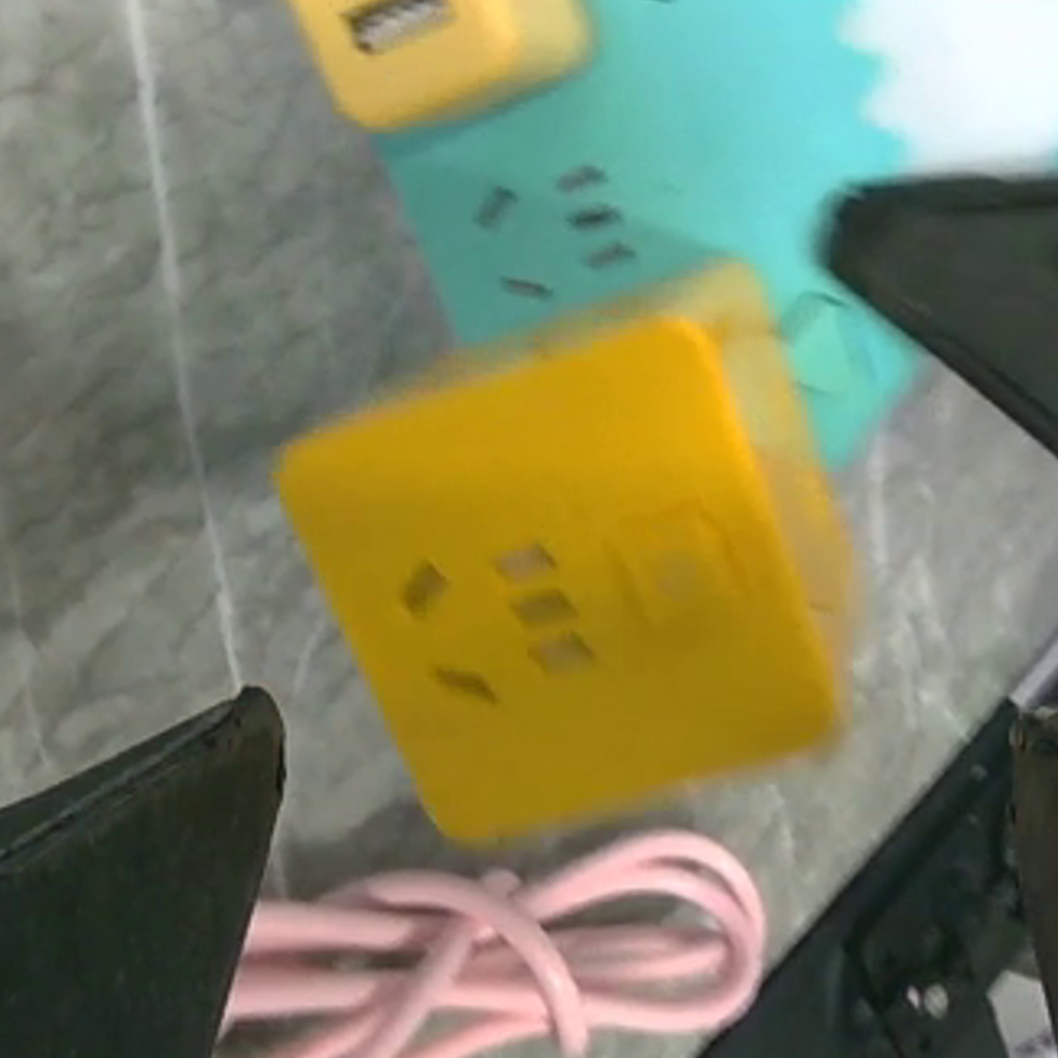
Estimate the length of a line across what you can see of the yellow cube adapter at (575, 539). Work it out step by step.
Real size ~ 5.9 cm
Endpoints: (507, 351), (665, 789)
Size in the image = sqrt((665 - 507)**2 + (789 - 351)**2) = 466 px
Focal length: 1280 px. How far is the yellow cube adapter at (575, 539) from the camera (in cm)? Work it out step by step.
Depth = focal length * real size / size in the image = 1280 * 5.9 / 466 = 16.2 cm
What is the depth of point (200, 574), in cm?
26.8
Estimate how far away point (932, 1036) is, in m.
0.44
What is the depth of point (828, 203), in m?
0.19
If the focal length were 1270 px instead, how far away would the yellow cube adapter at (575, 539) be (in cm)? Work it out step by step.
Depth = focal length * real size / size in the image = 1270 * 5.9 / 466 = 16.1 cm
